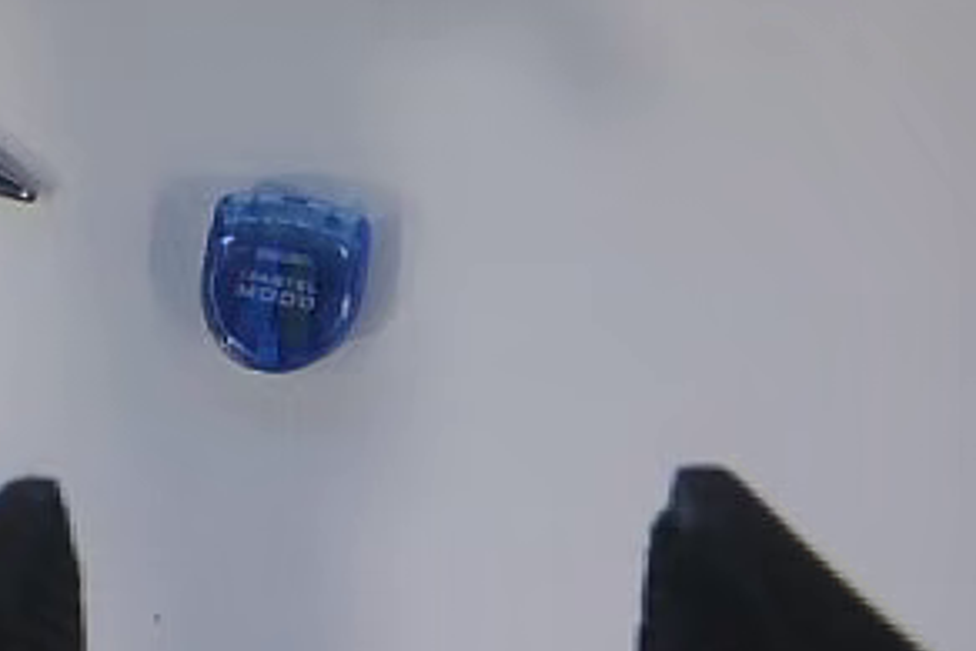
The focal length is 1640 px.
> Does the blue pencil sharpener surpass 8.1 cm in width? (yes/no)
No
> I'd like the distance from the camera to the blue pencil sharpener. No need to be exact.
37 cm, roughly.
